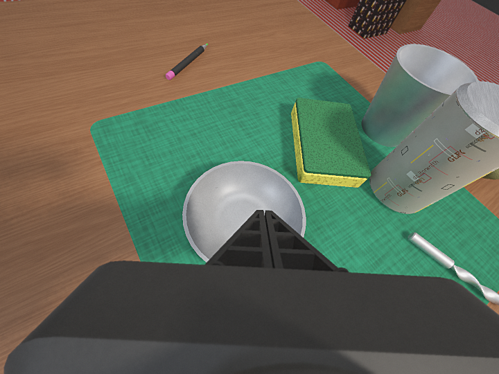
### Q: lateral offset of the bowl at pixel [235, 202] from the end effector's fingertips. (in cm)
Should be 2.2 cm to the left.

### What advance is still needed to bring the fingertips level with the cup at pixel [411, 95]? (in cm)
14.2 cm or so.

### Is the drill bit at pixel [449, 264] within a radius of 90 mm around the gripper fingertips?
No.

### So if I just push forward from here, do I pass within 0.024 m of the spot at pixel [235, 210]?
No.

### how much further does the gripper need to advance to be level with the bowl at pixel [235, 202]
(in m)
Estimated 0.102 m.

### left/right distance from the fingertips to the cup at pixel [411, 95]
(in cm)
Approximately 15.8 cm to the right.

